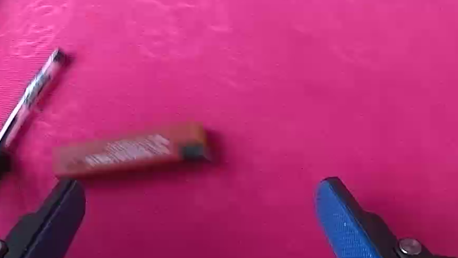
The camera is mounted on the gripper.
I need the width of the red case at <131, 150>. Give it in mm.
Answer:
Roughly 17 mm
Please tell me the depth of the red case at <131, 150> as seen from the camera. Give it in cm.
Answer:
Roughly 14.8 cm
